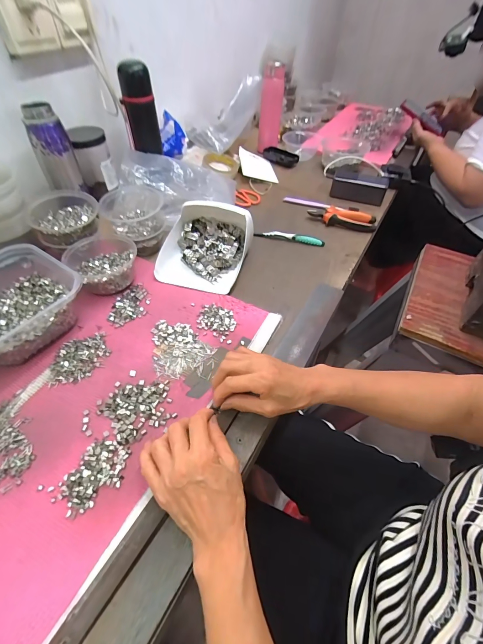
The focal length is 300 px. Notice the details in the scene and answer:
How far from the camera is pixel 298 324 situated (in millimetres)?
488

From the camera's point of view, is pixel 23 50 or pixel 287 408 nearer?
pixel 287 408

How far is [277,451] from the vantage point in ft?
1.736

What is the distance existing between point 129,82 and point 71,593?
0.816 metres

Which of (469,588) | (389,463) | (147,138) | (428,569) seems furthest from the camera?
(147,138)

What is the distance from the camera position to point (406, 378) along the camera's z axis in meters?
0.385

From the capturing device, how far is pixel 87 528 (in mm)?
305

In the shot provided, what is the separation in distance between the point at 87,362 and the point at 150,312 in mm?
121

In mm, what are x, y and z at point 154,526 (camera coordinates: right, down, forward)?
(-88, 205, 300)

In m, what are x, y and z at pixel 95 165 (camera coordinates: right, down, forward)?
(-0.332, -0.355, 0.681)

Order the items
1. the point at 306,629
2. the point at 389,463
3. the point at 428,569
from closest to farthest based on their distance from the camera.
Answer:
the point at 428,569 < the point at 306,629 < the point at 389,463

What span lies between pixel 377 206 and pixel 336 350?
0.541m

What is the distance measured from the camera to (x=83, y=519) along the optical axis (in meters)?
0.309

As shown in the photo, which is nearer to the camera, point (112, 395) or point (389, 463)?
point (112, 395)

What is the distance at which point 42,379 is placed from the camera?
0.408m

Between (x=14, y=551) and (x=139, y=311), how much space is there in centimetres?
31.7

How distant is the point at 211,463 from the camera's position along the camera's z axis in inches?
11.44

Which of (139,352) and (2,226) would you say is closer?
(139,352)

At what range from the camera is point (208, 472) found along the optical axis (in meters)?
0.284

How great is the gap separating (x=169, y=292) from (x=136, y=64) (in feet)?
1.573

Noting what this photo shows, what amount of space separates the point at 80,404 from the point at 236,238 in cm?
39.5

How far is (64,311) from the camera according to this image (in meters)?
0.430

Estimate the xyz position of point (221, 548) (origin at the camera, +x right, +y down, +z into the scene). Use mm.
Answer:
(-18, 200, 264)
